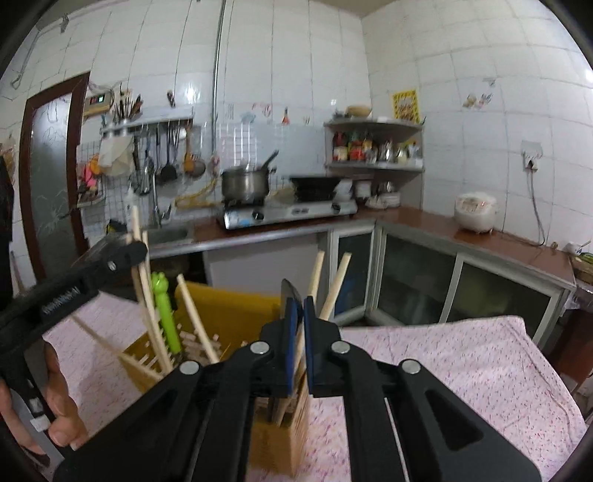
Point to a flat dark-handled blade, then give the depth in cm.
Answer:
[287,293], 13.0 cm

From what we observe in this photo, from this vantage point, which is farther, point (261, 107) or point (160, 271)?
point (261, 107)

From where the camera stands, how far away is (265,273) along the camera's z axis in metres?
1.079

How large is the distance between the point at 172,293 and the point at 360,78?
7.293 feet

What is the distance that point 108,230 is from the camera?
3.213ft

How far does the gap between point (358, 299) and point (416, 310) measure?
383mm

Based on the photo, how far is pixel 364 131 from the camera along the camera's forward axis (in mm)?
1547

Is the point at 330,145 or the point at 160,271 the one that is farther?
the point at 330,145

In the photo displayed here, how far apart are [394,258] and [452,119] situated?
1056 mm

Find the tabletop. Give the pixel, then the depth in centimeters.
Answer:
[463, 363], 24.4 centimeters

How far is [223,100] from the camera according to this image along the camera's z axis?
1.200m

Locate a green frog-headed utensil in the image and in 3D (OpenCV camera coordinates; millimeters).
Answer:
(163, 312), at (-127, 65, 184)

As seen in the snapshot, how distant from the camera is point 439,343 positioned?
299 millimetres

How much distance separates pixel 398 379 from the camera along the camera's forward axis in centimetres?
6.3

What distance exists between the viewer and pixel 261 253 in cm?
103.9

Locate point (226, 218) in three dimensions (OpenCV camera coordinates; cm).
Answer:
(-29.8, -10.7, 92.5)

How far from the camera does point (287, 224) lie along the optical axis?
3.446ft

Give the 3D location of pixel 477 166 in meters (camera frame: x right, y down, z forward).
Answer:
(1.140, -0.489, 1.047)

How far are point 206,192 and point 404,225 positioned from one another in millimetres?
1148

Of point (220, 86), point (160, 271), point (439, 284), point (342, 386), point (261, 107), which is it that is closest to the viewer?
point (342, 386)
